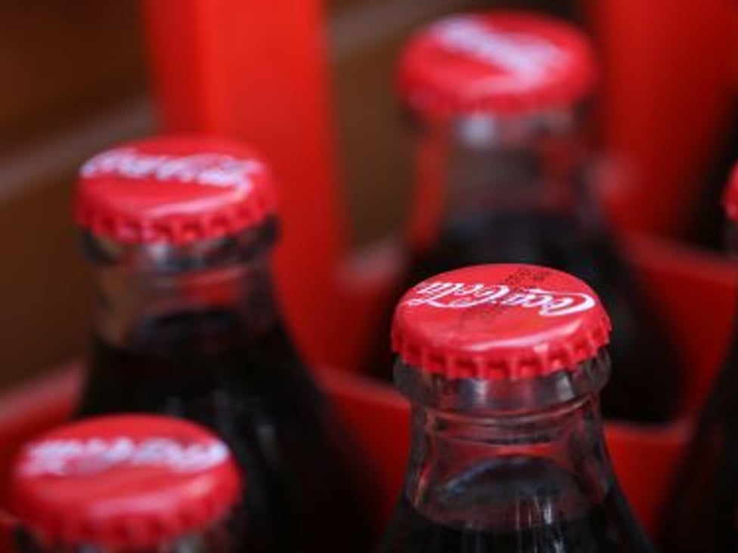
How much jaw opening does the bottle neck at <506, 447> require?
[a] 0.3 cm
[b] 2.5 cm
[c] 0.6 cm
[d] 1.2 cm
[b] 2.5 cm

Compute the real length of the red bottle cap at <498, 323>.
[a] 5.1 cm
[b] 2.8 cm
[b] 2.8 cm

What length does the bottle mouth at <503, 389> have?
2.6 cm

Which of the red bottle cap at <498, 323> and the blurred bottle at <522, 180> is the camera farther from?
[a] the blurred bottle
[b] the red bottle cap
[a] the blurred bottle

